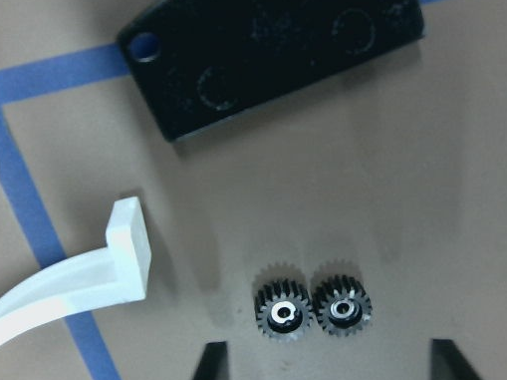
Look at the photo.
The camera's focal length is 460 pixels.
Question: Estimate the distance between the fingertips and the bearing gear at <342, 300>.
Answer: 2.5 centimetres.

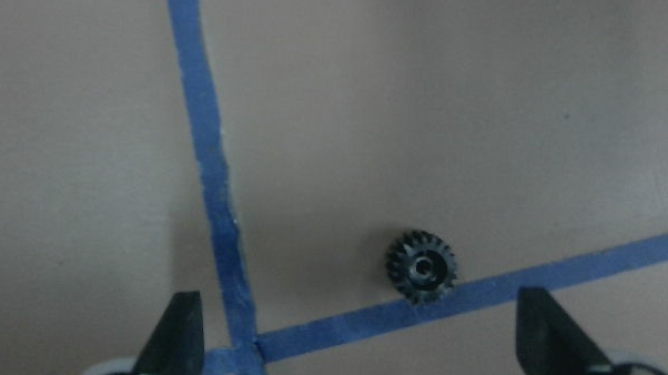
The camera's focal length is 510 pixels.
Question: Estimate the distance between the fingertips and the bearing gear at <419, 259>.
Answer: 2.6 centimetres.

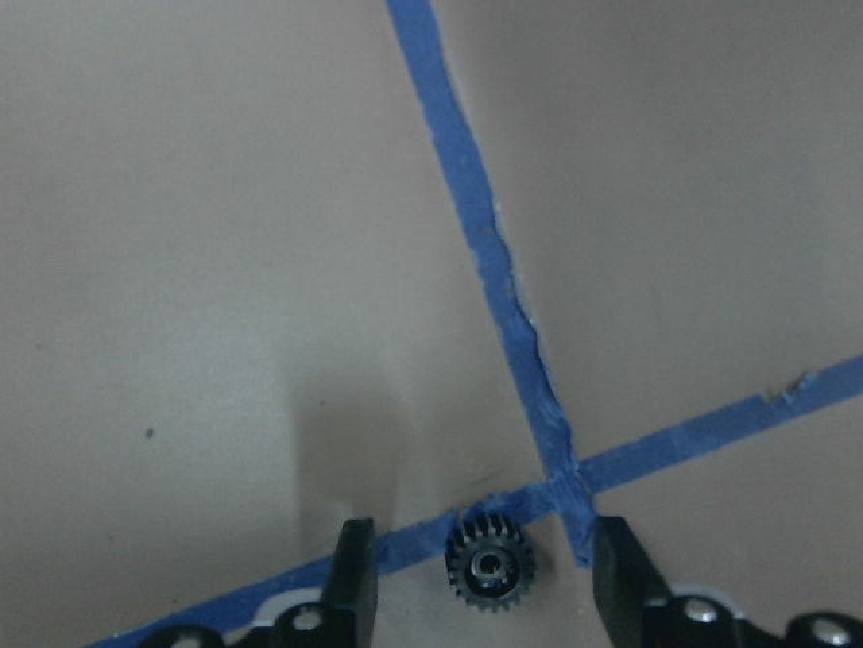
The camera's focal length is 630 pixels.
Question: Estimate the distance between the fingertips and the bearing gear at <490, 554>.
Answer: 0.6 centimetres.

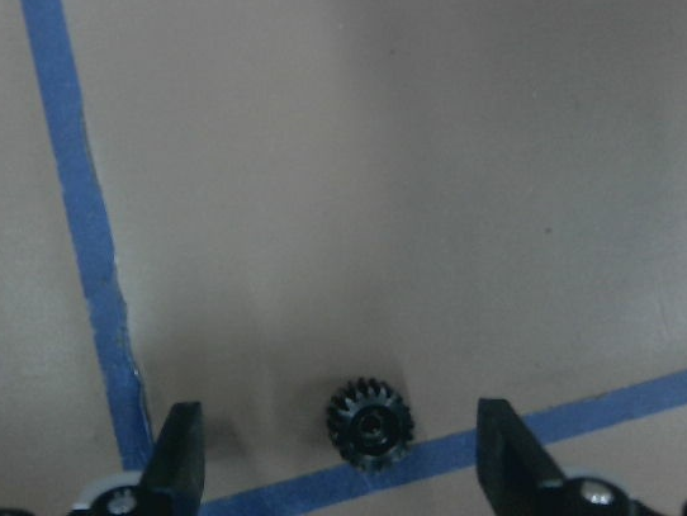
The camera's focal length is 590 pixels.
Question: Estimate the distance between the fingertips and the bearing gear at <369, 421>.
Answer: 0.9 centimetres.

